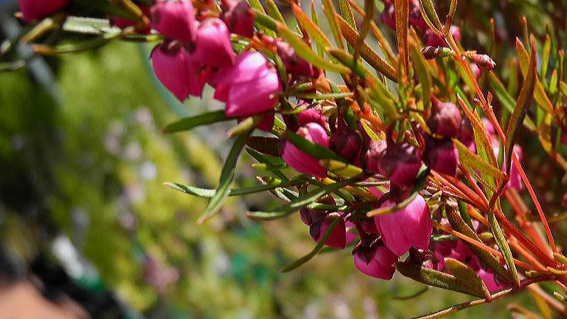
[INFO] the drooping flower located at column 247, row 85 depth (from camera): 17.2 cm.
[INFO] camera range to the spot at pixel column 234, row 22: 17.8 cm.
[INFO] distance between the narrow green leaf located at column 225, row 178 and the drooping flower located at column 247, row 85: 1.7 cm.
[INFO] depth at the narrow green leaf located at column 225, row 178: 17.5 cm.
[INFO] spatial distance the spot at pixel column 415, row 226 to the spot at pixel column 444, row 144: 1.6 cm.
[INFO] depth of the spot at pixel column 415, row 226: 18.2 cm.
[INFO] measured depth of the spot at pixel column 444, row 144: 17.9 cm.
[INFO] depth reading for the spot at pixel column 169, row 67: 17.5 cm.
